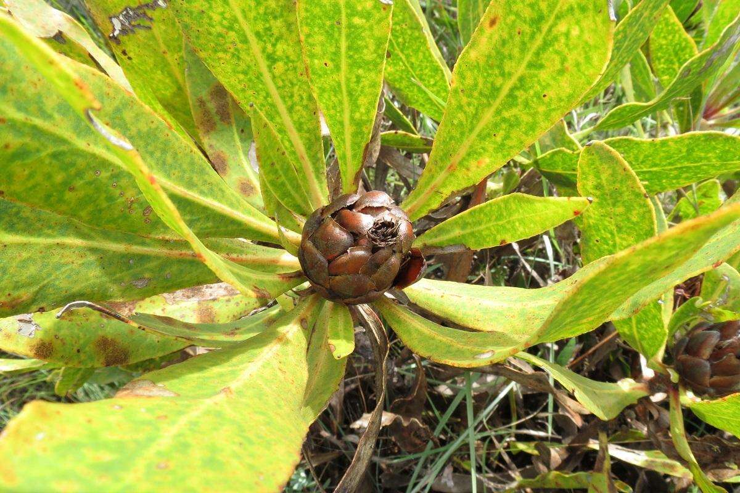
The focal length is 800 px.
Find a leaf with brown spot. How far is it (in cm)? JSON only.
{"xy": [222, 129], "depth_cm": 33.6}
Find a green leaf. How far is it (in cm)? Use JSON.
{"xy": [619, 232], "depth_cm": 31.5}
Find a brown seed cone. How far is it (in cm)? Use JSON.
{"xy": [359, 248], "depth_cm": 27.8}
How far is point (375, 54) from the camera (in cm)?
29.1
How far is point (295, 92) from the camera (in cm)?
30.5
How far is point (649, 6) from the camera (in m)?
0.32
